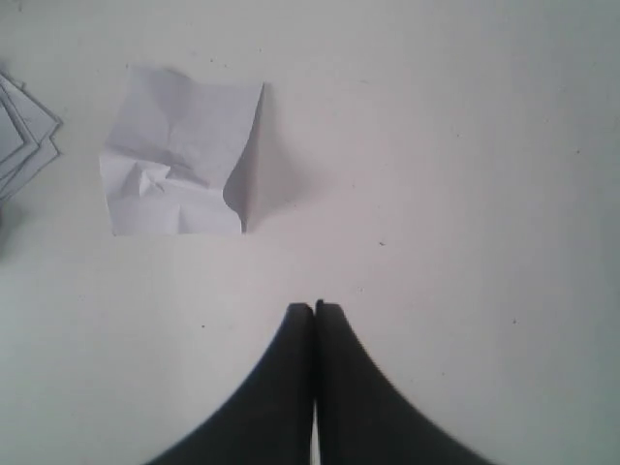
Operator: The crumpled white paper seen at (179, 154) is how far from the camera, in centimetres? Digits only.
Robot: 36.0
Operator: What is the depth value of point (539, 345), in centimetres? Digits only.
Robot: 31.0
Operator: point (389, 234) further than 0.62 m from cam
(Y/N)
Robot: N
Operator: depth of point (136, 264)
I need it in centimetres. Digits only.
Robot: 36.6
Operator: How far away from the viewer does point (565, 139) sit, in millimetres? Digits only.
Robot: 331
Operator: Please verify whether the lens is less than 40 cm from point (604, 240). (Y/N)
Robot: Y
